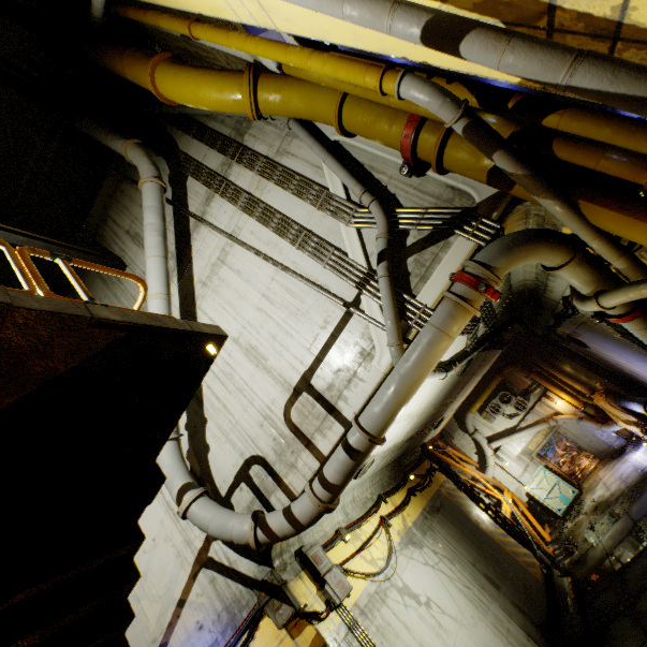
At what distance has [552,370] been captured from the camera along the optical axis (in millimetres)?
19239

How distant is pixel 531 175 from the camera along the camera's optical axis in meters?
4.19

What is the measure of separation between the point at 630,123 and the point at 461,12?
1922mm

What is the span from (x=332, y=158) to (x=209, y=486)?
7568 millimetres

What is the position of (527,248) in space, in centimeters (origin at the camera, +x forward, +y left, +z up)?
(494, -291, 107)

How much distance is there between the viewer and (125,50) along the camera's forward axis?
26.2ft

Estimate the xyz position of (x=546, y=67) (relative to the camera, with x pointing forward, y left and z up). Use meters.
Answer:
(2.49, -1.60, 1.84)

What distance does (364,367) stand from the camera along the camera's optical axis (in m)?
6.32

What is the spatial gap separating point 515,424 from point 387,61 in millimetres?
21180

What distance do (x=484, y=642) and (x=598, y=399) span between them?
13.6 metres

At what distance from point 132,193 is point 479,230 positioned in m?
10.5

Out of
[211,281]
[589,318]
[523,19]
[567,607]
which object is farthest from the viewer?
[567,607]

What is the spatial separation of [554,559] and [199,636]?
15607 mm

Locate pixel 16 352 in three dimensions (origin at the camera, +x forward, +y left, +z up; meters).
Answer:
(2.45, 2.21, -0.21)

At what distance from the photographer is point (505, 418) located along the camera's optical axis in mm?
20736

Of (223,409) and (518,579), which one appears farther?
(518,579)

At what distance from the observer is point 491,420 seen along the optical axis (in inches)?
817

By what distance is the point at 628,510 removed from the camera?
13.1 meters

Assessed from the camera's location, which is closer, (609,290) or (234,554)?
(609,290)

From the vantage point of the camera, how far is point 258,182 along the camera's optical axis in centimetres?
827

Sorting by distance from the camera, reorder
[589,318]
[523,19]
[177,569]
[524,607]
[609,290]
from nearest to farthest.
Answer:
[523,19] < [609,290] < [177,569] < [589,318] < [524,607]

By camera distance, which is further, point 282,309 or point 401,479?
point 401,479

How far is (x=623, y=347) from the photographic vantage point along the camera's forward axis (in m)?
10.4
